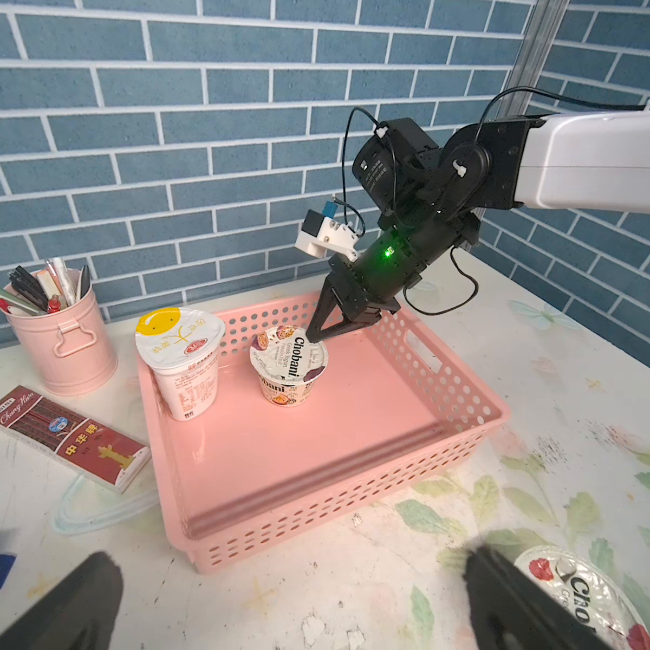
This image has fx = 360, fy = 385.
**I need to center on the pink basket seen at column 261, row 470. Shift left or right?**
Left

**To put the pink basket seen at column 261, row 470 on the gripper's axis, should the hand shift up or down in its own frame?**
Down

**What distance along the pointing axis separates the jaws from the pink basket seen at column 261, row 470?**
23.0 cm

